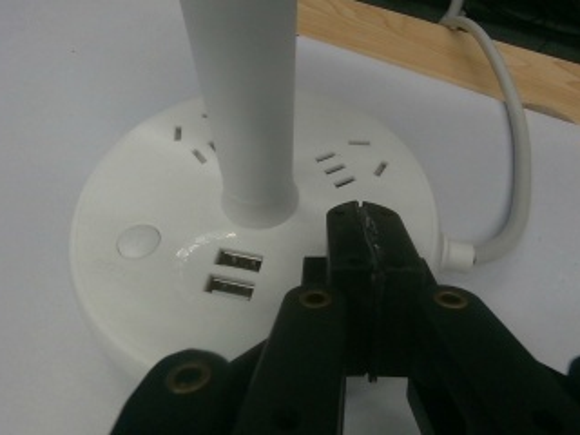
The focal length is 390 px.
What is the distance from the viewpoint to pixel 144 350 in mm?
101

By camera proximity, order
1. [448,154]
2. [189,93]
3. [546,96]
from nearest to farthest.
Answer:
[448,154] < [189,93] < [546,96]

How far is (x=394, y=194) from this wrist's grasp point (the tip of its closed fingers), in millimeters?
29

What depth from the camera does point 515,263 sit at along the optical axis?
0.148 m

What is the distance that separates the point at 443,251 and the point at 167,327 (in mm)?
85

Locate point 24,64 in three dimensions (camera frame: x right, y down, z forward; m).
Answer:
(-0.138, -0.080, 0.215)

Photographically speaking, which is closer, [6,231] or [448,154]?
[6,231]

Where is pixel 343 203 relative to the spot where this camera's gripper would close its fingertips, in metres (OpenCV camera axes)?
(0.000, -0.013, 0.013)

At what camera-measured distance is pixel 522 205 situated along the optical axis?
0.509 ft

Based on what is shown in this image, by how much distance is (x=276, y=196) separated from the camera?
0.114 meters

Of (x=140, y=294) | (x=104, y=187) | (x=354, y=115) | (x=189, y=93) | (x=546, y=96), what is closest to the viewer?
(x=140, y=294)

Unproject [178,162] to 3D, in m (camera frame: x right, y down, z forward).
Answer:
(-0.037, -0.019, 0.135)

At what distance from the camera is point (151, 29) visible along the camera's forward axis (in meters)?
0.237

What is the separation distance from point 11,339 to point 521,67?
1.017 ft

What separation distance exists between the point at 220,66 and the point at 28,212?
0.122 metres

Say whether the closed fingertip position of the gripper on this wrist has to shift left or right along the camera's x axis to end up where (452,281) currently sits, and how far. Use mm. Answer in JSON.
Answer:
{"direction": "right", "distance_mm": 43}

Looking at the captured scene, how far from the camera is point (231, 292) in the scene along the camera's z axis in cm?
10.8

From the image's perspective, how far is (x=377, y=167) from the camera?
0.135 meters

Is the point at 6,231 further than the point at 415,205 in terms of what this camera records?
Yes

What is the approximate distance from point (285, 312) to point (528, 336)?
0.106 metres

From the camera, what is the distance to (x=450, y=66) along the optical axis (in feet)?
0.840

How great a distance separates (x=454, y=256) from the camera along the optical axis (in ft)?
0.408

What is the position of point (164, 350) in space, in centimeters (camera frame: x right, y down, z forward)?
(-3.1, 3.3, 10.1)

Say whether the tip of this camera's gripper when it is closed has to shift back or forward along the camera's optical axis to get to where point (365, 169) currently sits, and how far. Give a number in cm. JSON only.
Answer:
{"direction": "forward", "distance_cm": 2.3}

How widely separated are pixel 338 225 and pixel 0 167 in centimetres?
15.7

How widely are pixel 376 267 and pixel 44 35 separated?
24.5cm

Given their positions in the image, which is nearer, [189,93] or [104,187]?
[104,187]
